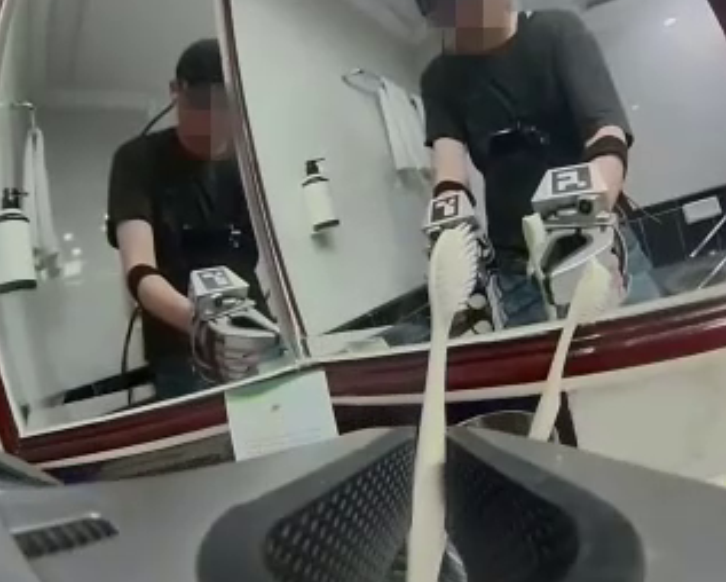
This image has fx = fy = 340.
Question: Estimate how far from the lens the surface at x=658, y=234 is.
[A] 2593 mm [B] 1671 mm [C] 694 mm [D] 1077 mm
Answer: B

Question: How far back from the lens is the surface at x=372, y=221?
[A] 1006 mm [B] 468 mm
Answer: A

Question: Quick one: the surface at x=667, y=202 nearer the lens than the surface at x=342, y=40?
[A] Yes [B] No
Answer: B

